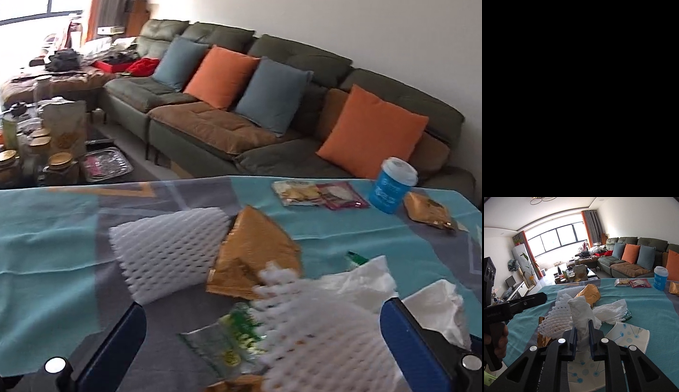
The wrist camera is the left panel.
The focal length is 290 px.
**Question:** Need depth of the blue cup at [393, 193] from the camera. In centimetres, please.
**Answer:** Looks like 40.2 centimetres.

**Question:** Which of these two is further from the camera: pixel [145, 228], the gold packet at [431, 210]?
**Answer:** The gold packet at [431, 210] is the farther one.

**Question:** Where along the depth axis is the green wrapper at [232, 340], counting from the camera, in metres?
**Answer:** It's about 0.176 metres away.

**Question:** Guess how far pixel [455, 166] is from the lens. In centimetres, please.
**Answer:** Approximately 136.2 centimetres.

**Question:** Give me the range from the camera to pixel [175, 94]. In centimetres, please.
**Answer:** About 185.0 centimetres from the camera.

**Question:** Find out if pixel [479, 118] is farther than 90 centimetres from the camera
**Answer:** Yep.

